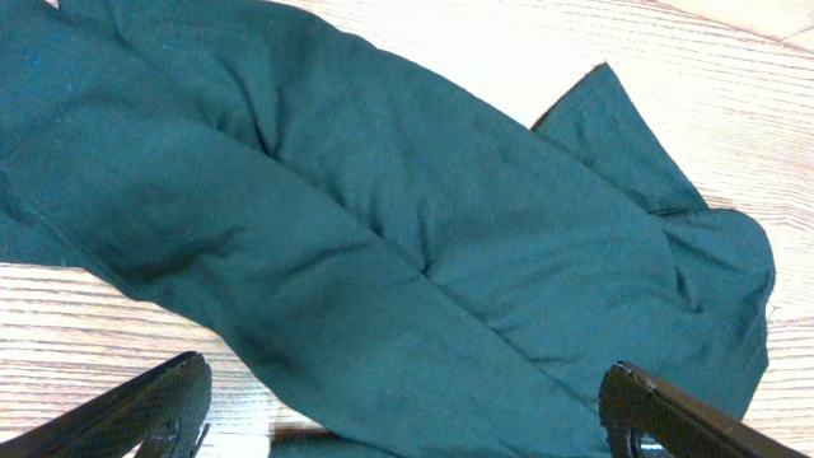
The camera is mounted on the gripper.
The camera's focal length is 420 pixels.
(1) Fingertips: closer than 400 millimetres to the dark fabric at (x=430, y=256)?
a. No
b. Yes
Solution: b. Yes
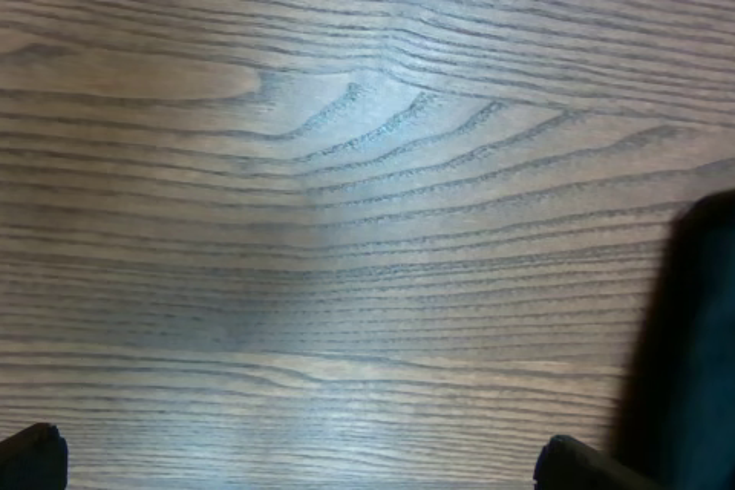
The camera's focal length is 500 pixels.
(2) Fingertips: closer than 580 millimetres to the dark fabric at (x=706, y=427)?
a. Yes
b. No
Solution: a. Yes
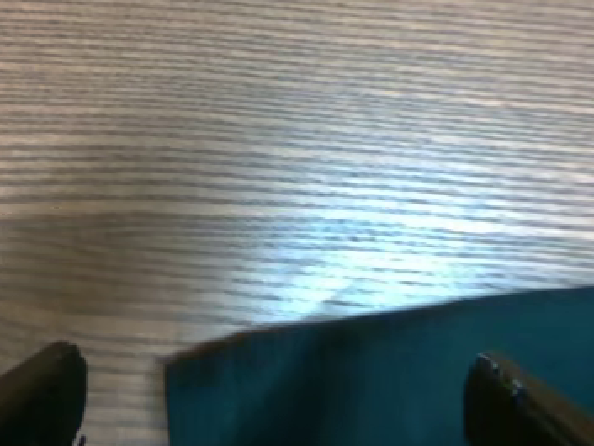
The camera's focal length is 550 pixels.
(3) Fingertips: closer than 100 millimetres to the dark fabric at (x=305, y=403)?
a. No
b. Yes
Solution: b. Yes
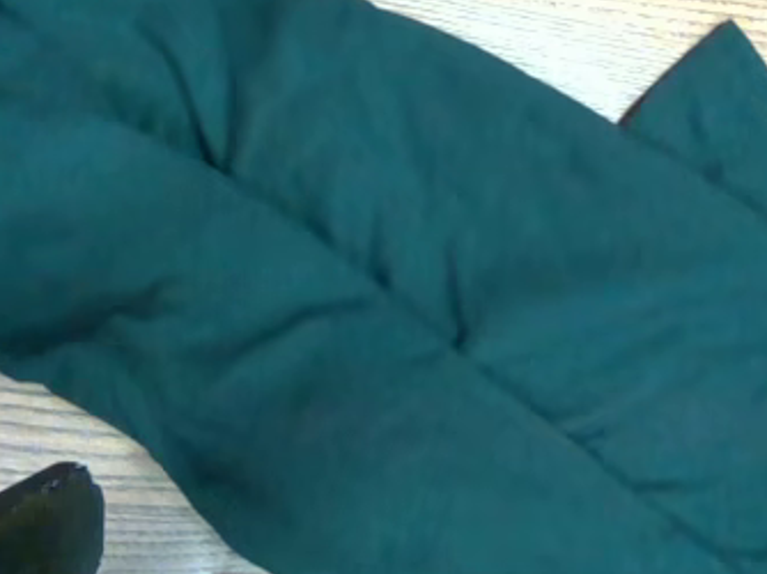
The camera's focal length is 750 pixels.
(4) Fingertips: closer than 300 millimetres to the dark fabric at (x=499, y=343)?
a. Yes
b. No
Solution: a. Yes
